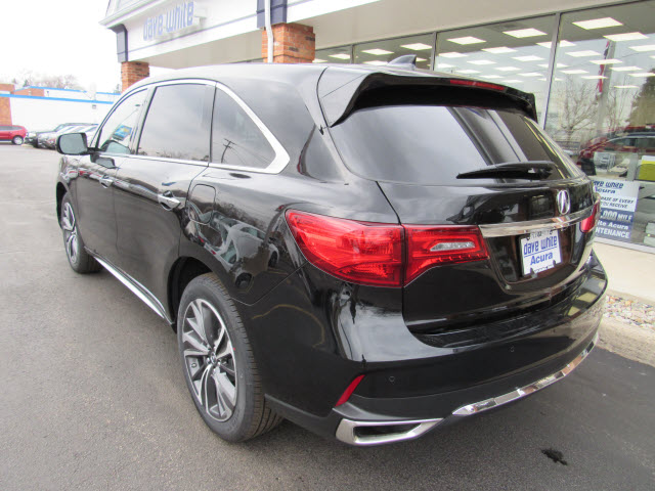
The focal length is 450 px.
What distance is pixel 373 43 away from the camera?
30.8ft

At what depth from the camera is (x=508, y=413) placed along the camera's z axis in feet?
8.11

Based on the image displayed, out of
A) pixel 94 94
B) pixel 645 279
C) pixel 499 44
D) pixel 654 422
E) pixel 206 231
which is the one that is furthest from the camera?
pixel 94 94

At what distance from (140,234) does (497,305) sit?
6.92 ft

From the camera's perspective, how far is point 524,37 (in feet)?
23.0

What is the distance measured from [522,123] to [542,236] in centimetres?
70

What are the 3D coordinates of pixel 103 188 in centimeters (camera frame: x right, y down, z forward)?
(-165, -42, 331)

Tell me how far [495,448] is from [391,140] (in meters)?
1.59

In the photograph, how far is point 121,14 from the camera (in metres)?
13.1

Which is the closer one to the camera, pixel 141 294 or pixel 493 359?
pixel 493 359

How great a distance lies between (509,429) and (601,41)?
607cm

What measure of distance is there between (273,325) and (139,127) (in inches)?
81.6

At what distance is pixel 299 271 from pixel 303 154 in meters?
0.49

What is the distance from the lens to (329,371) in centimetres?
154

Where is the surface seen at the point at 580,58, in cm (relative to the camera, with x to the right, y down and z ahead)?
(359, -265, 638)

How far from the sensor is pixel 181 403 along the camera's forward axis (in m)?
2.46

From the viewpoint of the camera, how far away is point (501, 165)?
5.62 ft

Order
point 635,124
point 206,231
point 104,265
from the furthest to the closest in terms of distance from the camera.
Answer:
1. point 635,124
2. point 104,265
3. point 206,231

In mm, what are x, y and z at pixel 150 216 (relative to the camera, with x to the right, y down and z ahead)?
(-1021, -169, 2600)

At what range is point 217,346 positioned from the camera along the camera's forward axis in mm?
2111

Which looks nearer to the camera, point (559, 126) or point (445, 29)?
point (559, 126)

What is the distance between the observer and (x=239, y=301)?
6.12 feet
